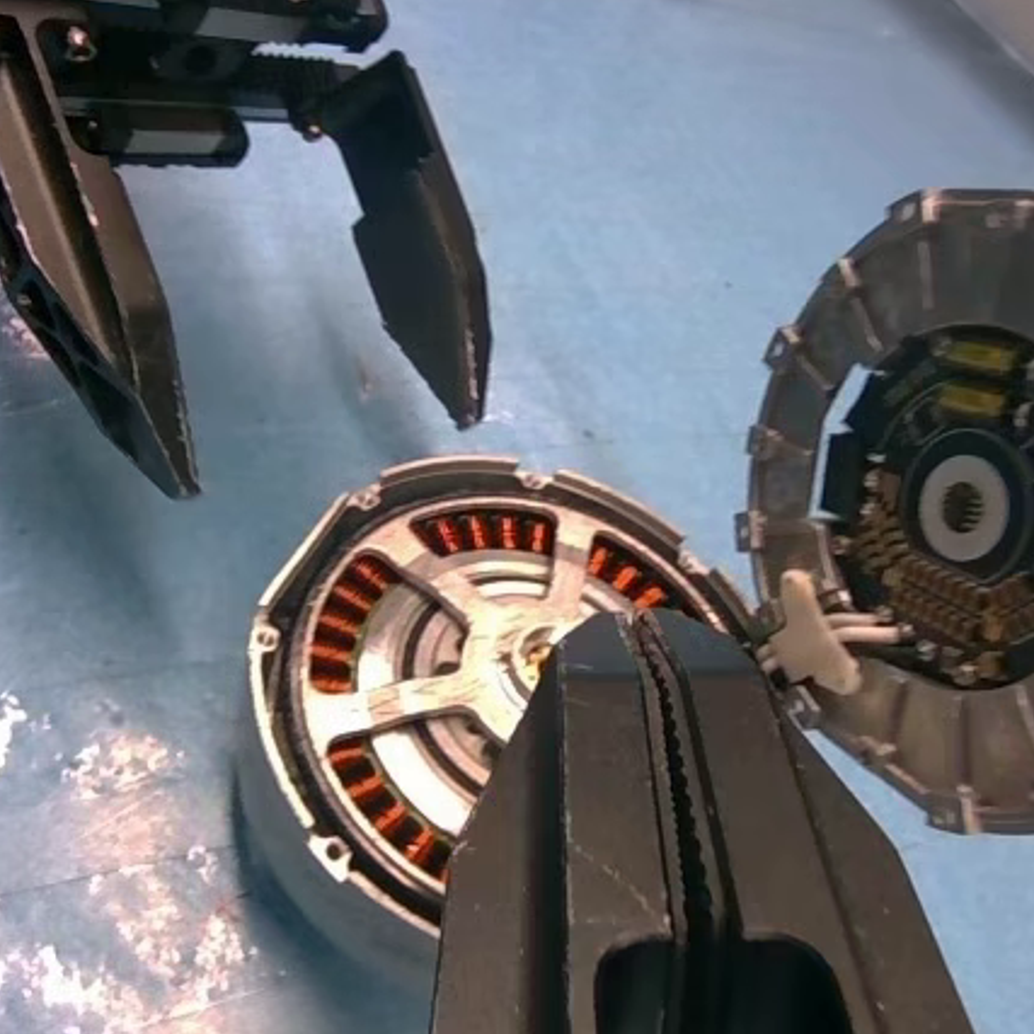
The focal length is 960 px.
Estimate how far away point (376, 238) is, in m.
0.21
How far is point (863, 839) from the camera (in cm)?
6.9
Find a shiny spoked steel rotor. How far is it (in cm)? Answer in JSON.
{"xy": [408, 630], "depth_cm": 16.1}
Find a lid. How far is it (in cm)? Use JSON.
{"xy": [1023, 437], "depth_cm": 13.3}
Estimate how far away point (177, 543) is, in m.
0.19
